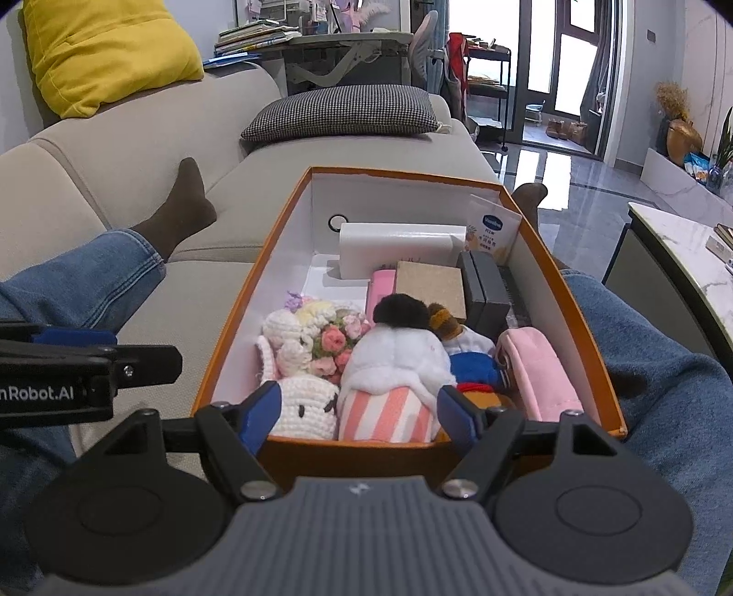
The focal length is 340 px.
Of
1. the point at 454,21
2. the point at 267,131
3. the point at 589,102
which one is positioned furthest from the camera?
the point at 589,102

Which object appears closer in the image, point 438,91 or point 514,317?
point 514,317

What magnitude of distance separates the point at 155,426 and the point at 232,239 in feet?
1.353

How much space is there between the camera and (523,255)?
26.5 centimetres

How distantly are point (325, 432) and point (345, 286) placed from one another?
197 millimetres

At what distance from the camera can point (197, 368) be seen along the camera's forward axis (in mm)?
288

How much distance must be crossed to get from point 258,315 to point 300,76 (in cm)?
136.3

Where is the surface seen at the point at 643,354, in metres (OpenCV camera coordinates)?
(0.188, 0.030, 0.167)

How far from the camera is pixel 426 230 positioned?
0.337m

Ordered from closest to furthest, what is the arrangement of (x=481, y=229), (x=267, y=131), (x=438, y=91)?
(x=481, y=229), (x=267, y=131), (x=438, y=91)

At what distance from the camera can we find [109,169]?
15.97 inches

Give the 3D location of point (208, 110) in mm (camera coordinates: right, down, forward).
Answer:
(-354, -470, 654)

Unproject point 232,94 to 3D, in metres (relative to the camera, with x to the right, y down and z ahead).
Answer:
(-0.341, -0.582, 0.753)

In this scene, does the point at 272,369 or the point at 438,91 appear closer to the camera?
the point at 272,369

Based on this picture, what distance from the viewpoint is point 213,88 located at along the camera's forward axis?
26.79 inches

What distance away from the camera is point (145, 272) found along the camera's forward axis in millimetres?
366

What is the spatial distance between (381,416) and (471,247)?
20.3 cm

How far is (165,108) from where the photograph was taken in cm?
52.7

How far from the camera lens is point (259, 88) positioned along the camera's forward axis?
91.0cm

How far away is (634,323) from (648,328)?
0.012 m

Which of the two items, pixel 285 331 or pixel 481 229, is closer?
pixel 285 331

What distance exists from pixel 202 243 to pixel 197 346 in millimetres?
204

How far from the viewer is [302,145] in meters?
0.746
